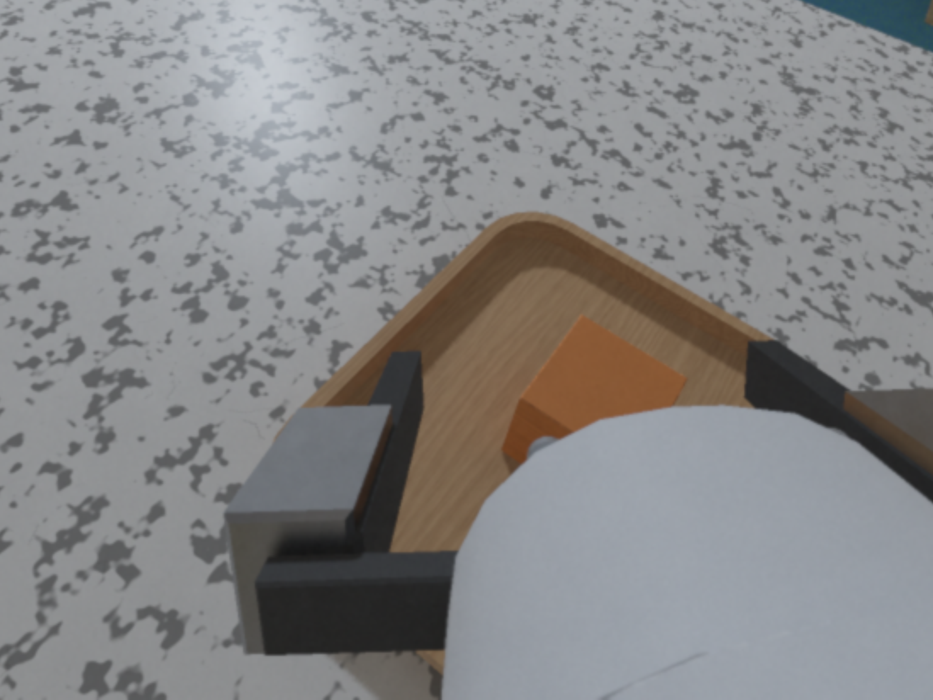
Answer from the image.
fingers -> the cube: lateral, vertical, depth, in millimeters?
10 mm to the right, 25 mm down, 50 mm forward
The surface at (186, 597) is on the left or the right of the end effector?
Left
Distance and direction, both horizontal and vertical, from the gripper's aim to the surface at (342, 177), in millimeters?
102 mm to the left, 40 mm up
In the wrist view, how should the gripper be shifted to sit in line with the surface at (89, 525), in millimeters?
161 mm to the left, 69 mm down
